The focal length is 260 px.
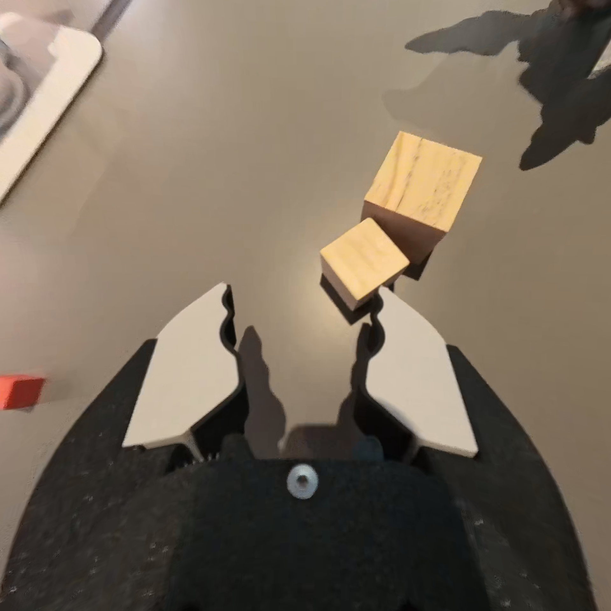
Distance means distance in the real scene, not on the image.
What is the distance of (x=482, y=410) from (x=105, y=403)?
0.099 m

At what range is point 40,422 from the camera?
19.4 cm

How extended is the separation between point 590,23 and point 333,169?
24.7cm

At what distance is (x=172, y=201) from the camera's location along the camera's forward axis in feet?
0.729

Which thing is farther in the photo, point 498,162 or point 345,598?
point 498,162

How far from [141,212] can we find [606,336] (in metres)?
0.358

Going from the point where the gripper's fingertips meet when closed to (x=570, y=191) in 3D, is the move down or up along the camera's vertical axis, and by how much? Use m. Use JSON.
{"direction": "up", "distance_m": 0.074}

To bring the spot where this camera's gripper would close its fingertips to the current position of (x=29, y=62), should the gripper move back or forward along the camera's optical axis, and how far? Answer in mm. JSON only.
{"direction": "forward", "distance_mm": 128}

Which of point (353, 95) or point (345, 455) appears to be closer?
point (345, 455)

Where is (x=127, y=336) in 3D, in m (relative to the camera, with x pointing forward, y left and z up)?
(0.201, 0.140, -0.025)

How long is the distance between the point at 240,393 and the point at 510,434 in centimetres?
6.9

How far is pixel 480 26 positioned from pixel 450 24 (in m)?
0.025

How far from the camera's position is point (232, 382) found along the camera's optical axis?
0.073 meters

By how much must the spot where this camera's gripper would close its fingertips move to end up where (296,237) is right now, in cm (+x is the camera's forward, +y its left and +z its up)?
(6.0, 0.6, 4.4)

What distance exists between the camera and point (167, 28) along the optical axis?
266mm

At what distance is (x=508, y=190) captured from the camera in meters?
0.193

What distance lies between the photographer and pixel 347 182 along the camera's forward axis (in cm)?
20.8

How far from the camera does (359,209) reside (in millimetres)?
202

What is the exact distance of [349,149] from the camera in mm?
214

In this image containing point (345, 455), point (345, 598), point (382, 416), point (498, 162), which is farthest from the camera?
point (498, 162)

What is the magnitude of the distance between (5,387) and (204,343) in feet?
0.669

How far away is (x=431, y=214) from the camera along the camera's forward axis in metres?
0.143

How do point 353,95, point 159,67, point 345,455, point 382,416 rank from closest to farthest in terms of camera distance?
point 382,416
point 345,455
point 353,95
point 159,67

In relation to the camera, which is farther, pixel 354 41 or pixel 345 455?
pixel 354 41

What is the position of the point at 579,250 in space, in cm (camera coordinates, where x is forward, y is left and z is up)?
(17.9, -19.1, 3.8)

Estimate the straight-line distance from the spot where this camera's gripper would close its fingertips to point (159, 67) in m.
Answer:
0.292

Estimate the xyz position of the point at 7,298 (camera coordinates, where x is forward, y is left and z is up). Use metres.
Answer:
(0.219, 0.254, 0.006)
